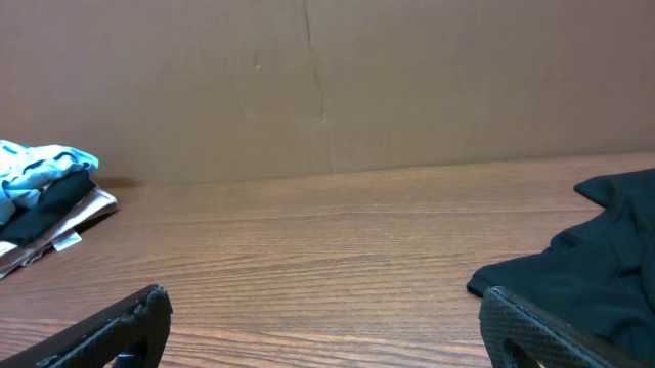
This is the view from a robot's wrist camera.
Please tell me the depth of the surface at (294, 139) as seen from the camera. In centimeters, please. 63.4 cm
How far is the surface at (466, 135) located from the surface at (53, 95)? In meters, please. 0.813 m
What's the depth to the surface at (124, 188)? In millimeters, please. 764 mm
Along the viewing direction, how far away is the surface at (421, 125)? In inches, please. 22.9 in
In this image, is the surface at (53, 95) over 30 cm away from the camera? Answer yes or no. yes
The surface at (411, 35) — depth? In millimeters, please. 515 mm
